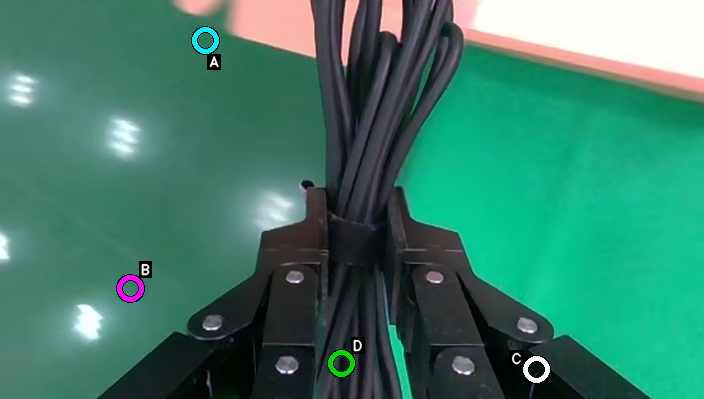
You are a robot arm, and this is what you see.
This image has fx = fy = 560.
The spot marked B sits 19.9 in from the camera.
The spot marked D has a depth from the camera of 6.3 in.
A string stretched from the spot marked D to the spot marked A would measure 13.7 in.
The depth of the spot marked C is 4.0 in.
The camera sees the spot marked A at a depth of 17.3 in.
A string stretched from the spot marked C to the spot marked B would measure 18.6 in.
